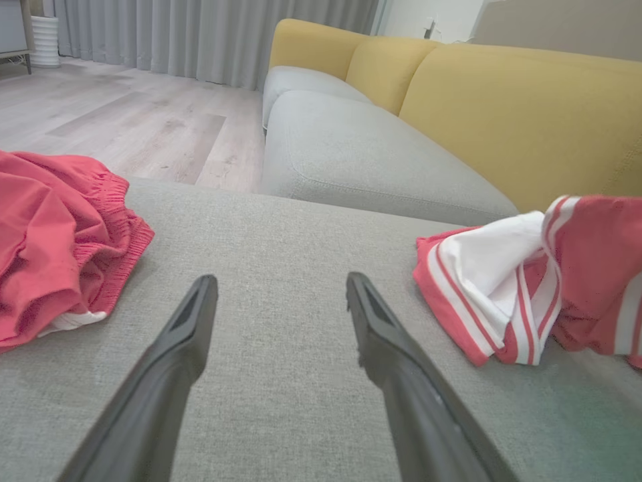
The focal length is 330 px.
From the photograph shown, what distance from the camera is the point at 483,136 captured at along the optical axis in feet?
3.346

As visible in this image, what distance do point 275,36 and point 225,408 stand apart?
293.1cm

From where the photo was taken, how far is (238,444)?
0.164 meters

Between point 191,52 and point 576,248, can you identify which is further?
point 191,52

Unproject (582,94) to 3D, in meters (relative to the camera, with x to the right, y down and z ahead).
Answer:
(0.557, -0.314, 0.756)

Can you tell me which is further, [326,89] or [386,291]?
[326,89]

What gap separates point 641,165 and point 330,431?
2.606ft

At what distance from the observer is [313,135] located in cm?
83.9

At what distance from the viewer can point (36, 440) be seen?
137 mm

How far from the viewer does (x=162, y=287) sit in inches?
9.30

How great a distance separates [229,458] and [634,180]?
0.848 meters

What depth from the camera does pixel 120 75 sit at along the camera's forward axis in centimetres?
270.0

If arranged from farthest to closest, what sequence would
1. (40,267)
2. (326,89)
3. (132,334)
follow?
1. (326,89)
2. (132,334)
3. (40,267)

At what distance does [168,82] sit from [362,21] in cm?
196.9

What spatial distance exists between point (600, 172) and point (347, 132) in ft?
1.761

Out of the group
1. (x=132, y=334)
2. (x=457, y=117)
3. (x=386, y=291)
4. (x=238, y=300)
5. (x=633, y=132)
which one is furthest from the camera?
(x=457, y=117)

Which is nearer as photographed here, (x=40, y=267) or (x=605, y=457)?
(x=40, y=267)

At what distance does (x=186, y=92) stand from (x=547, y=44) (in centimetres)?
240.8

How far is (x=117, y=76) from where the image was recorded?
2628mm

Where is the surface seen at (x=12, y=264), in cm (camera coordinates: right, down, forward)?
(-19.7, 1.5, 18.2)

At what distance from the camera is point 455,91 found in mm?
1216

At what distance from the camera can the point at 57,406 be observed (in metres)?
0.152

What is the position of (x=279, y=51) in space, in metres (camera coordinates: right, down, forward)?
(-0.330, -1.482, 2.579)
